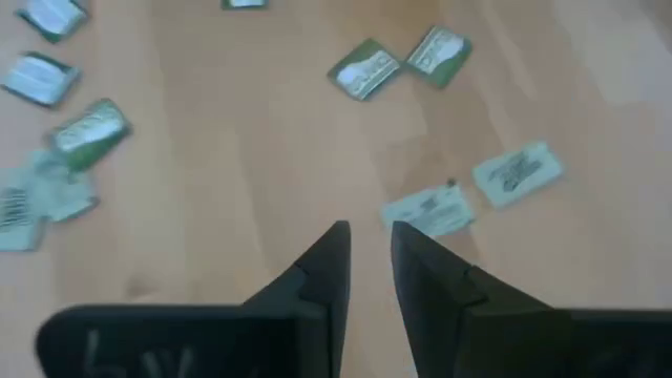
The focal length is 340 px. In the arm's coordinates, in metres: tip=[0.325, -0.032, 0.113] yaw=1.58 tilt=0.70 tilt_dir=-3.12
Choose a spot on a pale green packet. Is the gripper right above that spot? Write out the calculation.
Pale green packet: pixel (515, 173)
Where the gripper would land: (352, 279)
Error right in the image ≈ 0.119 m
Error up in the image ≈ 0.073 m
Image right, in the arm's axes = (cos(yaw), sin(yaw)) = (cos(1.58), sin(1.58)) = (-0.009, 1.000)
Image up, in the arm's axes = (-sin(yaw), cos(yaw)) = (-1.000, -0.009)
Move = error right * image right + error up * image up = 0.119 * (-0.009, 1.000) + 0.073 * (-1.000, -0.009) = (-0.074, 0.118) m
Target = tip + move = (0.325, -0.032) + (-0.074, 0.118) = (0.251, 0.086) m
Distance to move = sqrt((-0.074)^2 + 0.118^2) = 0.139 m
Lined up (within 0.02 m)? 0.139 >= 0.02, so no
